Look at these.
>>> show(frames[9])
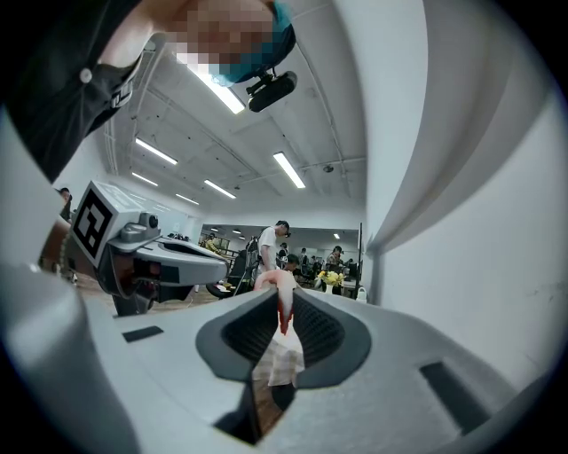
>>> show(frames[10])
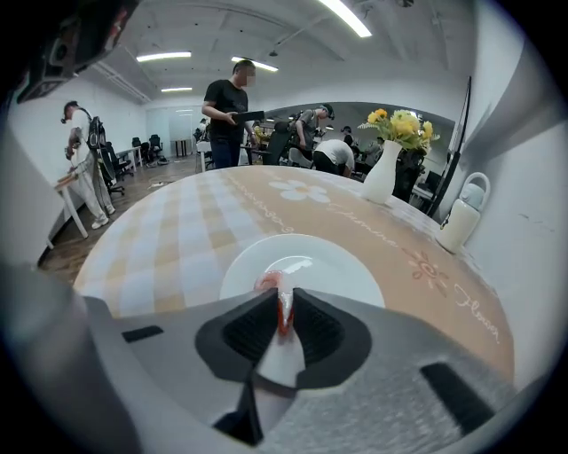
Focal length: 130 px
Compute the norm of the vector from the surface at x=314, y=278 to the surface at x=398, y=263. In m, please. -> 0.15
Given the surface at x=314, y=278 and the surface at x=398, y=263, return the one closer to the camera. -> surface at x=314, y=278
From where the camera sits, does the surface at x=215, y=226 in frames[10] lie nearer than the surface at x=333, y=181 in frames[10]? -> yes
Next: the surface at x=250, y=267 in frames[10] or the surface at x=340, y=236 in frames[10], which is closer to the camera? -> surface at x=250, y=267 in frames[10]
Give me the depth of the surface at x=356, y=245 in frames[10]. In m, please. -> 0.20
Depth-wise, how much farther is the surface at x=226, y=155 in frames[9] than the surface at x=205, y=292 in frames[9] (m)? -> 0.92
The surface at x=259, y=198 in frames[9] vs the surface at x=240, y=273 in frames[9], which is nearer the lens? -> surface at x=240, y=273 in frames[9]
